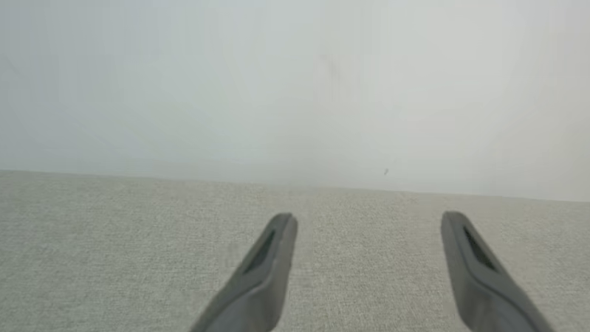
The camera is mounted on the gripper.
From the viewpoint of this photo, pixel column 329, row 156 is 24.5 in away.
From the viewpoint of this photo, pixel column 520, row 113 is 24.1 in away.
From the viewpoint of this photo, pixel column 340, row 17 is 21.0 in away.
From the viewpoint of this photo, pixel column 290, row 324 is 7.9 in away.
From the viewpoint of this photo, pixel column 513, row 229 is 12.5 in away.
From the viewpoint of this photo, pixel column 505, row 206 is 14.4 in away.
